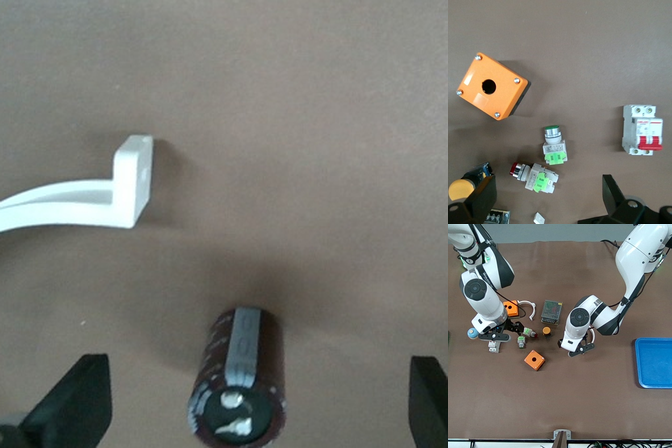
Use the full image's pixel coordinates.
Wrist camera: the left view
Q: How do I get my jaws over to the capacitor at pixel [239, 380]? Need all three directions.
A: 0.5 cm left, 0.8 cm up, 1.4 cm back.
